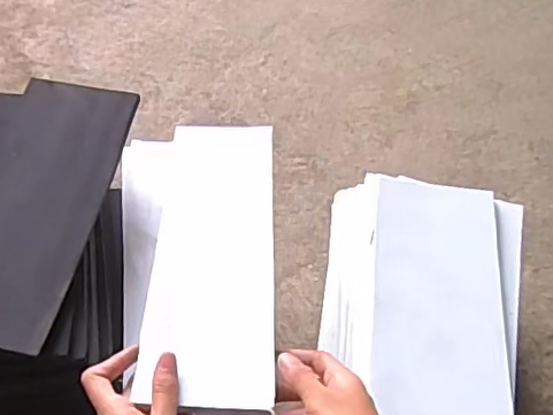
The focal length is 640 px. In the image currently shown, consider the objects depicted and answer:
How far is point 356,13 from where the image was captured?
974 millimetres

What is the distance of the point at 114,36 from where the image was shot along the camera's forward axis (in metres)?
0.898

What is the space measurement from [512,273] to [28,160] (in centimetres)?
46.5

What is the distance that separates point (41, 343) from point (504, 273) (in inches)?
16.18

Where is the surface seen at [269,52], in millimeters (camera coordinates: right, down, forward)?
(-10, -220, 909)

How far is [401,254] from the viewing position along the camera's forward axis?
588mm

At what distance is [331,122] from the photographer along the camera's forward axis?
2.790 ft

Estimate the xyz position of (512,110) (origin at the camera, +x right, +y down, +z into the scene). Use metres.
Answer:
(0.318, -0.131, 0.891)

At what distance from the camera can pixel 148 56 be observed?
0.882 meters

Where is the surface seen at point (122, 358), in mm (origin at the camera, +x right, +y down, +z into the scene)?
(-110, 108, 450)

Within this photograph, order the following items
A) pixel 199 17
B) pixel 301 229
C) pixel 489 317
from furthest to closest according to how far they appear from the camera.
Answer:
pixel 199 17, pixel 301 229, pixel 489 317

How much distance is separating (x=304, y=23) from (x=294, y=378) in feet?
2.132

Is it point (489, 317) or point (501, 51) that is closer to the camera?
point (489, 317)

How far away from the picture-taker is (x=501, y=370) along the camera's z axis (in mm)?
547

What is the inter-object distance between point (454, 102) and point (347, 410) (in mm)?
596

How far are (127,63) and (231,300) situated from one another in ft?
1.623

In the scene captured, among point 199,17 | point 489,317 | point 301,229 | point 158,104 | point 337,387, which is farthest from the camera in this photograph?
point 199,17

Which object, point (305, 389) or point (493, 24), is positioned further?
point (493, 24)

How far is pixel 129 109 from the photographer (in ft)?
2.103

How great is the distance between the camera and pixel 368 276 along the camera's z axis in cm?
58.4

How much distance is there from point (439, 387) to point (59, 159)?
39.9cm

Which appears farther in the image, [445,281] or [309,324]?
[309,324]

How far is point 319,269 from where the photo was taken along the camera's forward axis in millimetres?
733
